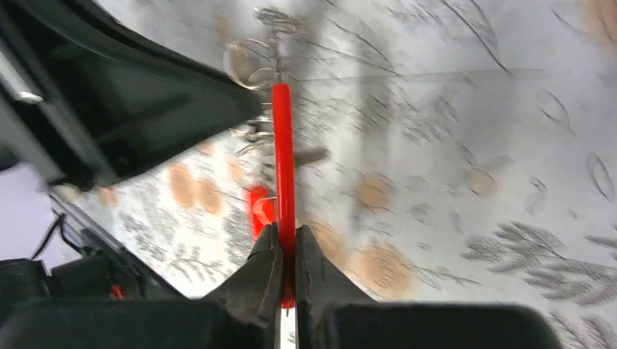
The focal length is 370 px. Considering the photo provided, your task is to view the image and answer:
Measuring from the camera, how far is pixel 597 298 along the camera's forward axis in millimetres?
122

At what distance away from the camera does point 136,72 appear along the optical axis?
163mm

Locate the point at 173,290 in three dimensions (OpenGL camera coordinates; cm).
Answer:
(-13.4, -11.6, -35.9)

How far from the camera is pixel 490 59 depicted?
13.0 centimetres

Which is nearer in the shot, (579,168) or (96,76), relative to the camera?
(579,168)

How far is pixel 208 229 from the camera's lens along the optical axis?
284 millimetres

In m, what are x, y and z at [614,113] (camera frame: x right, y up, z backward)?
(0.088, 0.018, -0.111)

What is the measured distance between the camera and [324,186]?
7.59 inches

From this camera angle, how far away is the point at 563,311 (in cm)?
12.9

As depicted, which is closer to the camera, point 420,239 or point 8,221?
point 420,239

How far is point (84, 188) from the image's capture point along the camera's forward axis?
16.7cm

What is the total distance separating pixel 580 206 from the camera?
0.12 m

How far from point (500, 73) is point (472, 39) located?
0.01m

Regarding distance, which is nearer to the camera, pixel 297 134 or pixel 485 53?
pixel 485 53

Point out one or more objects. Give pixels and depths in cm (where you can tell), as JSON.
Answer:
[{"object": "small metal ring", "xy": [247, 61]}, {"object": "red tag", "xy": [258, 211], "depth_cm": 21.9}]

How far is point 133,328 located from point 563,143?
0.437 ft

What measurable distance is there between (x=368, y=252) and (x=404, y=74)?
0.08m

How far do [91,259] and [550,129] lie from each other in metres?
0.49
